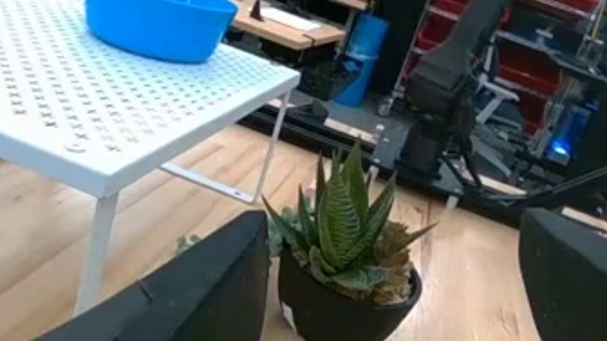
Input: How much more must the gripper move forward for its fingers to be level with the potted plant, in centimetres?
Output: 21.3cm
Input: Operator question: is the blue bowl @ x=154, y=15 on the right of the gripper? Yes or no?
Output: no
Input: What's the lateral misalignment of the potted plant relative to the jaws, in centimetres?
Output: left: 1.0cm
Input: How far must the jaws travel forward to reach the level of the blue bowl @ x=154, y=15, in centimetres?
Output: 32.1cm
